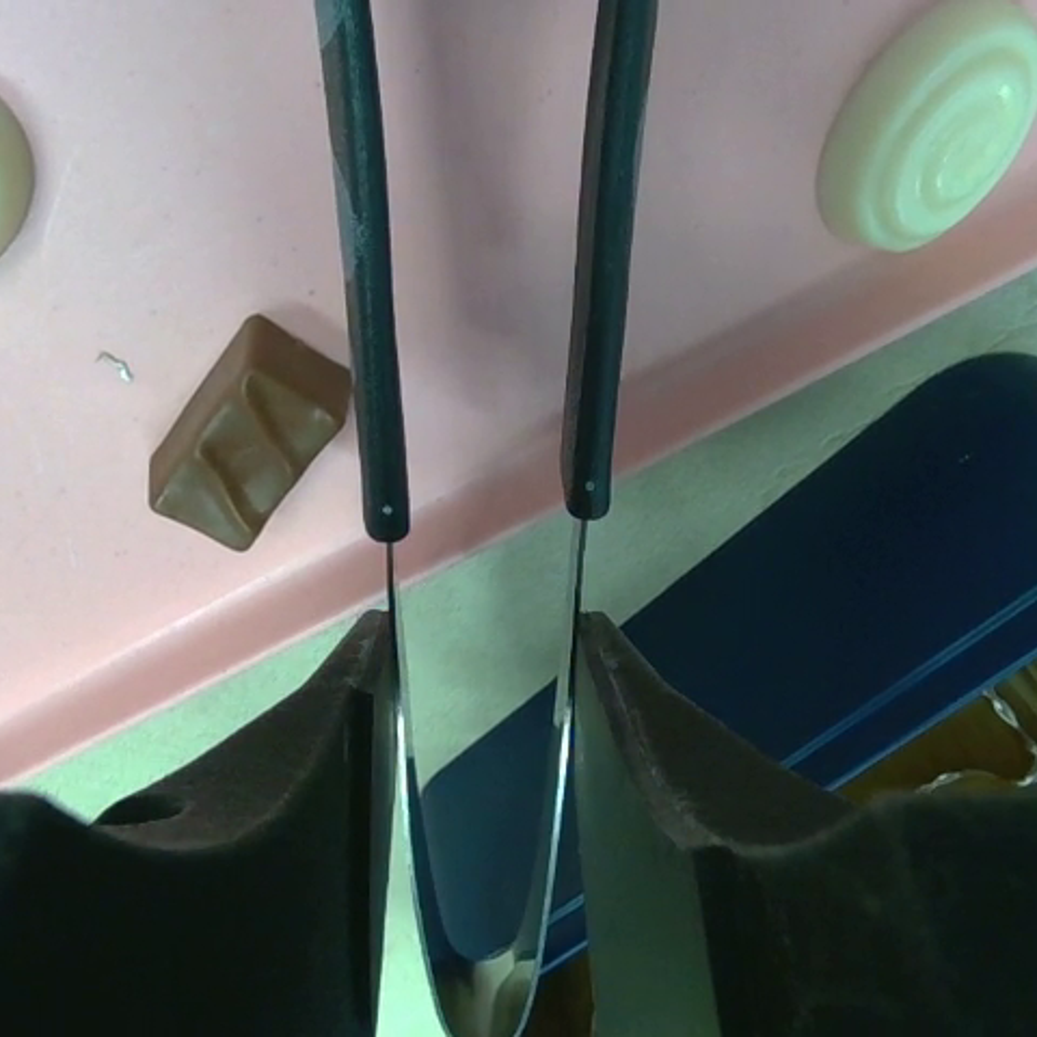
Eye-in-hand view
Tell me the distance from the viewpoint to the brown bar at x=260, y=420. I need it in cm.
14.8 cm
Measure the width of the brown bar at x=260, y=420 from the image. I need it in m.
0.021 m
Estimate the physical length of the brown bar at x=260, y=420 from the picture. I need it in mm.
35 mm
